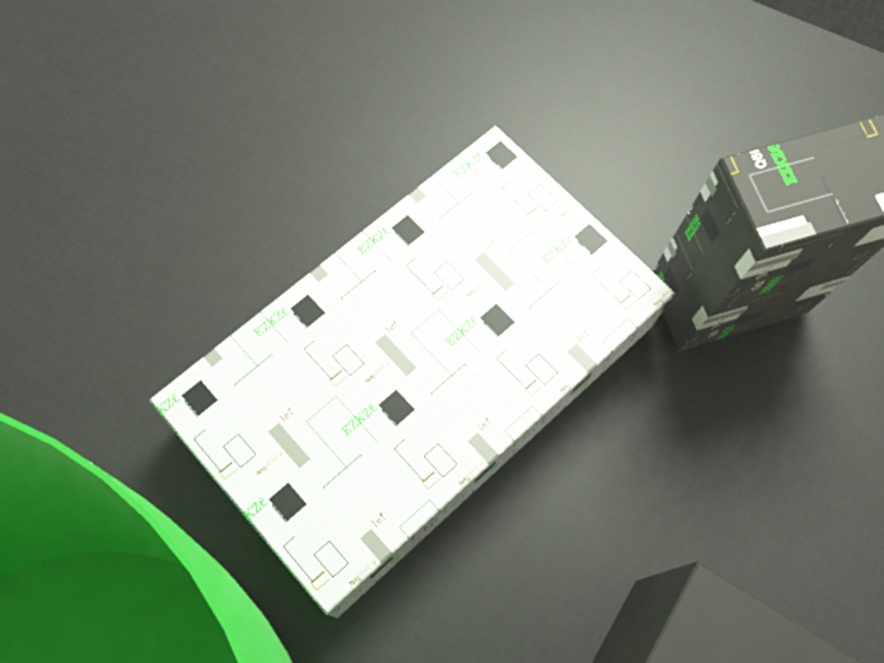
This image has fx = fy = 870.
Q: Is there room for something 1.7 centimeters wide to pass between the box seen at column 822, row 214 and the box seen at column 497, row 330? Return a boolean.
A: False
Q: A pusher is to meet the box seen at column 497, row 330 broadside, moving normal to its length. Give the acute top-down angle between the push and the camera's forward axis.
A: 42°
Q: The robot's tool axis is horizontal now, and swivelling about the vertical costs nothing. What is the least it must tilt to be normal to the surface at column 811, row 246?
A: 0°
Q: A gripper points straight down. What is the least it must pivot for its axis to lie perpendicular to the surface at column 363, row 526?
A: 0°
